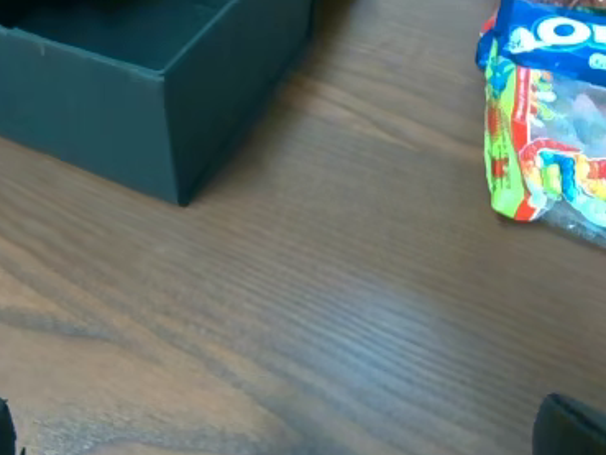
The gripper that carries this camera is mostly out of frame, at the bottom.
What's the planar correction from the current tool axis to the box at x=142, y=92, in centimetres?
Left 5.2 centimetres and up 3.7 centimetres
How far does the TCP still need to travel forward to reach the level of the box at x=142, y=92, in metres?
0.152 metres
